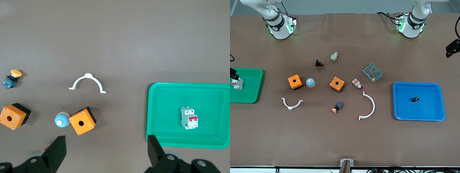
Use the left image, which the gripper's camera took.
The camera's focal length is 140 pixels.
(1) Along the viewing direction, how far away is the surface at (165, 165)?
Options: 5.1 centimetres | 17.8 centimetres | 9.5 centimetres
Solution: 9.5 centimetres
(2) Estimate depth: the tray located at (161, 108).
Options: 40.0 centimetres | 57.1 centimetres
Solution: 57.1 centimetres
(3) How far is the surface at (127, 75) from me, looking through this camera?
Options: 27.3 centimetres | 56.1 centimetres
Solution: 56.1 centimetres
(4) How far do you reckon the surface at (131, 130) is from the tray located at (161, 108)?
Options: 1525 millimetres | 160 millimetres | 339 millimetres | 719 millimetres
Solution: 160 millimetres
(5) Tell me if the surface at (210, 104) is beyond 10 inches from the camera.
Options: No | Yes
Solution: Yes
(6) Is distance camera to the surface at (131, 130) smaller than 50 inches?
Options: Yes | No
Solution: Yes
